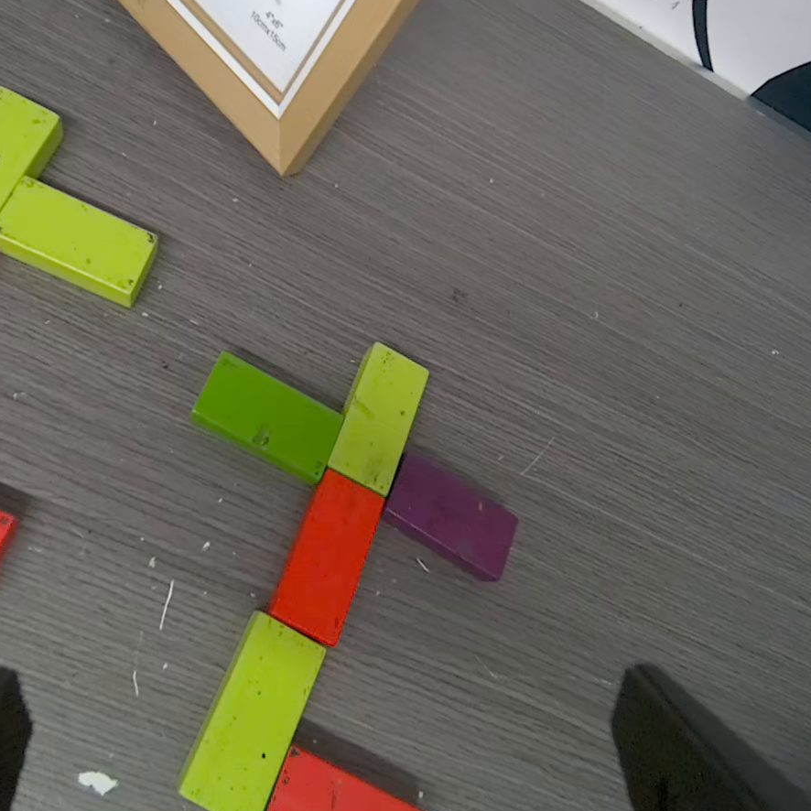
the purple block maximum length: 0.06 metres
breadth of the purple block: 0.03 metres
depth at the purple block: 0.27 metres
